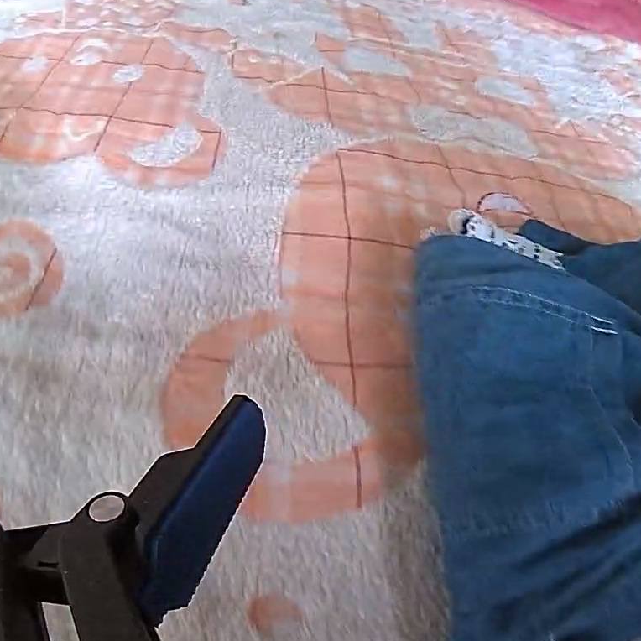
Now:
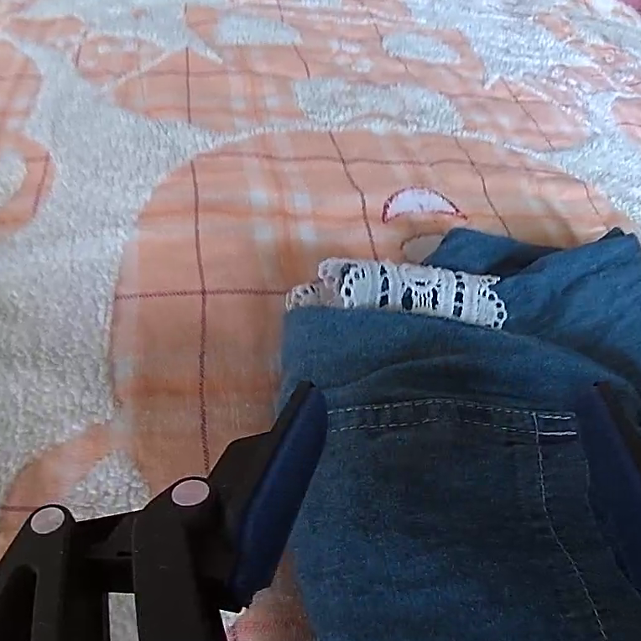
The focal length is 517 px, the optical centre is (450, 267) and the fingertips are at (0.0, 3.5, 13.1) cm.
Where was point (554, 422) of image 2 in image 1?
[601, 322]
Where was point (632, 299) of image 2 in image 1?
out of view
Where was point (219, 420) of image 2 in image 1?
[359, 317]
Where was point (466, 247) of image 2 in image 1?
[538, 232]
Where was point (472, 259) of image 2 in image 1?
[542, 240]
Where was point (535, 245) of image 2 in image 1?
[588, 241]
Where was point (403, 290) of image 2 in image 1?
[502, 241]
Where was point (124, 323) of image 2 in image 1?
[289, 249]
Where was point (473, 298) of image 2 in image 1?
[544, 260]
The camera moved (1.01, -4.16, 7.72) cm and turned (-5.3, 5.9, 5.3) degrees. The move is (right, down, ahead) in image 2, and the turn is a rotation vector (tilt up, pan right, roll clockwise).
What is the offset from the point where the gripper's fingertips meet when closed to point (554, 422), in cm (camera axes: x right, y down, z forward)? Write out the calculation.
Match in image 1: (601, 322)
Lens distortion: small
Without the rotation = (601, 322) rotated by (5.3, -5.9, -5.3) degrees = (546, 262)
Parallax in y = 262 - 422 = -160 px
Pixels from centre = 262 - 267 = -5 px
Depth = (focal length * move down - pixels from centre * move ahead) / parallax = (517 * (-4.16) - (-5) * 7.72) / (-160) = (-2150.72 - (-38.6)) / (-160) = -2112.12 / (-160) = 13.2 cm
Right of the camera ~ 2.8 cm
Down from the camera ~ 4.2 cm
From the fingertips = (right, down, depth) - fingertips = (2.8, 4.2, 13.2) - (0.0, 3.5, 13.1) = (2.8, 0.7, 0.1) cm
Between the fingers? maybe
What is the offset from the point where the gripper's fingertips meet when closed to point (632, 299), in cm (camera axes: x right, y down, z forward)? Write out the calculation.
Match in image 1: out of view, so can't triangulate
Estimated depth ~ 21.4 cm
Right of the camera ~ 7.9 cm
Down from the camera ~ 1.4 cm
From the fingertips = (right, down, depth) - fingertips = (7.9, 1.4, 21.4) - (0.0, 3.5, 13.1) = (7.9, -2.1, 8.3) cm
Between the fingers? no
